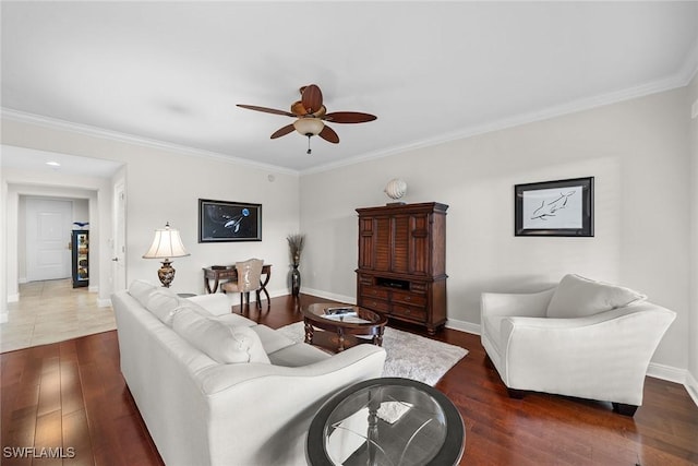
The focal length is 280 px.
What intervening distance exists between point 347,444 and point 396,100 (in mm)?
2815

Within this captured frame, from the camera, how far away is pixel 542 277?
120 inches

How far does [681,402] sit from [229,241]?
5.41 metres

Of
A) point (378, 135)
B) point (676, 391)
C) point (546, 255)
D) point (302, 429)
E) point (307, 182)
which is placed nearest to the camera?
point (302, 429)

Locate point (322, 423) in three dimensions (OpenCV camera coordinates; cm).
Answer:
(-10, 70, 103)

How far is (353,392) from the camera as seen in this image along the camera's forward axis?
1.21 meters

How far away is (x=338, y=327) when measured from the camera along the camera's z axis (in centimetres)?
249

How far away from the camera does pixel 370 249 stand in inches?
160

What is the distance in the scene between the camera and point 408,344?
3096mm

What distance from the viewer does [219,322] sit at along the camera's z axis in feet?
4.41

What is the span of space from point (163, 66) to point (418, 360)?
11.1ft

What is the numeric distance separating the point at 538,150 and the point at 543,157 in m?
0.11

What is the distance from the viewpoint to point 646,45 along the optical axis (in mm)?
1994

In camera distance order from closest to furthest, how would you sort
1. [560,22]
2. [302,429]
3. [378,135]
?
[302,429] → [560,22] → [378,135]

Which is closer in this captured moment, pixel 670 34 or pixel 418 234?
pixel 670 34

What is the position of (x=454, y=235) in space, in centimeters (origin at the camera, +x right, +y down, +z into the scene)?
(140, 3, 372)

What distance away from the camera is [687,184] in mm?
2363

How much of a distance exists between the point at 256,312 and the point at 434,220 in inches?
118

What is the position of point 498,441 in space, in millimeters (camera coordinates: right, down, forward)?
(926, 1287, 1727)

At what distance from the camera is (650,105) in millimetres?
2518

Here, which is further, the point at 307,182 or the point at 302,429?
the point at 307,182

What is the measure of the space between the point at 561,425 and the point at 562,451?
27 cm
